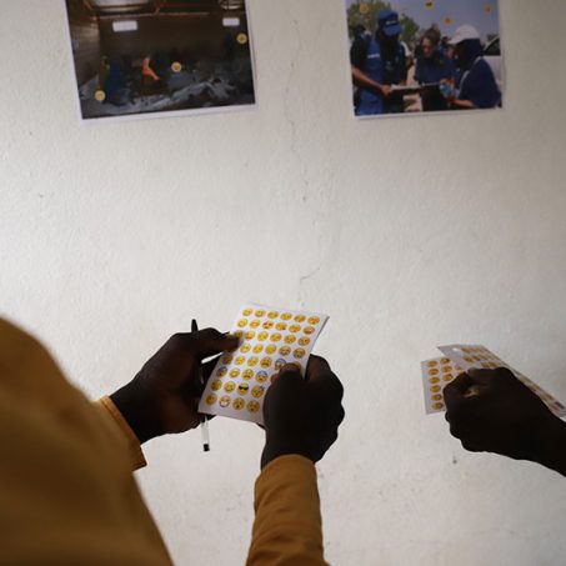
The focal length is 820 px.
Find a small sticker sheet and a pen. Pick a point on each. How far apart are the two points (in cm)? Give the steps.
Small sticker sheet: at (259, 359), depth ≈ 83.8 cm
Pen: at (201, 416), depth ≈ 85.5 cm
Offset across the image ≈ 8.6 cm
Depth offset = 85.5 - 83.8 = 1.7 cm
Straight-line distance = √(offset across the image² + depth offset²) = √(8.6² + 1.7²) = 8.8 cm
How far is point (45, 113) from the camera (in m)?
0.951
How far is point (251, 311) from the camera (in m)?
0.894
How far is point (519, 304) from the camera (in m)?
1.061
